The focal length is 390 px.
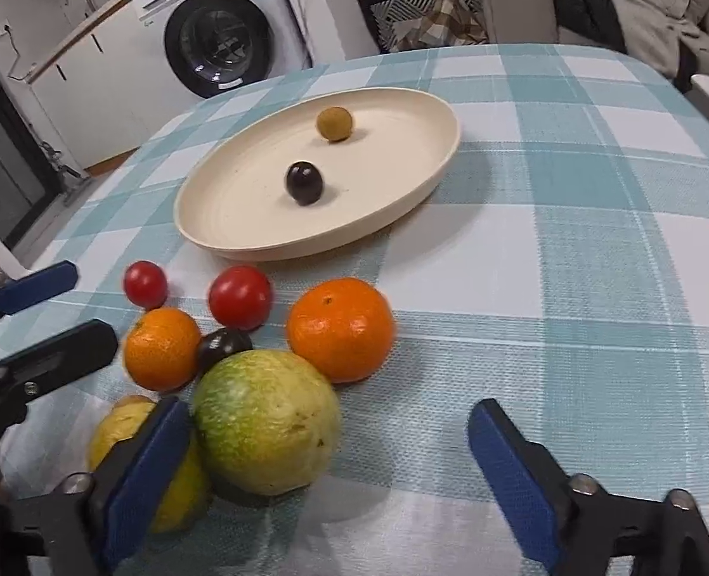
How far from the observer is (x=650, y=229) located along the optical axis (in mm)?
158

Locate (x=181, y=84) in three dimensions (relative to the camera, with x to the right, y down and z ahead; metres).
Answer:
(-0.766, -0.933, 1.457)

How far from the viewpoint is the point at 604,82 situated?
0.923ft

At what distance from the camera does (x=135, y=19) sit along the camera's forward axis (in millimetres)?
1194

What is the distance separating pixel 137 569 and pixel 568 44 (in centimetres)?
124.5

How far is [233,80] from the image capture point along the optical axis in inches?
51.02

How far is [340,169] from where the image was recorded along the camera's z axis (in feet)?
0.848

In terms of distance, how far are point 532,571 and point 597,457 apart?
4.4cm

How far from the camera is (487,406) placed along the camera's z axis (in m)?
0.102

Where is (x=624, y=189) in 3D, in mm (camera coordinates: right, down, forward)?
(159, -59, 182)

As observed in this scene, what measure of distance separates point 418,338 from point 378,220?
5.8 cm

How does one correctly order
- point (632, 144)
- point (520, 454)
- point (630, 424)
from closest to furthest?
1. point (520, 454)
2. point (630, 424)
3. point (632, 144)

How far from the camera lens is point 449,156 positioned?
190 mm

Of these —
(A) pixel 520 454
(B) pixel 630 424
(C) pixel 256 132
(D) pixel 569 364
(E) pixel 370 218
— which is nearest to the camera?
(A) pixel 520 454

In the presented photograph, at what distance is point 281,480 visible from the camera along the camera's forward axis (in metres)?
0.101

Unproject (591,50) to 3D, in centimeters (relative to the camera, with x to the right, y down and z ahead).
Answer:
(30.0, -29.7, 35.0)

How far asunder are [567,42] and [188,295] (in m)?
1.126

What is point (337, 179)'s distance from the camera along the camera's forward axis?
25.2 cm

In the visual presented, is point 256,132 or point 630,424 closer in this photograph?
point 630,424

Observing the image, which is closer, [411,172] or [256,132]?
[411,172]

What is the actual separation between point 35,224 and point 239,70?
5.395ft

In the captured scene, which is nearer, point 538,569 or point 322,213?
point 538,569

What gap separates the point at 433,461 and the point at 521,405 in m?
0.037
